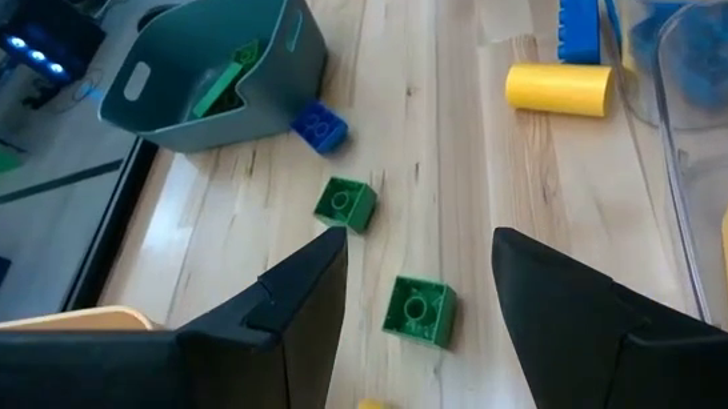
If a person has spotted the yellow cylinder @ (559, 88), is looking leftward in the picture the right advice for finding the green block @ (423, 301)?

Yes

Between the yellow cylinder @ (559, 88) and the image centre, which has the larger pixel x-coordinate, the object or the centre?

The object

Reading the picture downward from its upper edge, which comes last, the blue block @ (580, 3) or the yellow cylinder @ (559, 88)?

The yellow cylinder

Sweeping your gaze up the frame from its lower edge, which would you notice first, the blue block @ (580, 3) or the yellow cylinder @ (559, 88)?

The yellow cylinder

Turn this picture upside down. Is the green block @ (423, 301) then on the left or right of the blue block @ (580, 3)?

Right

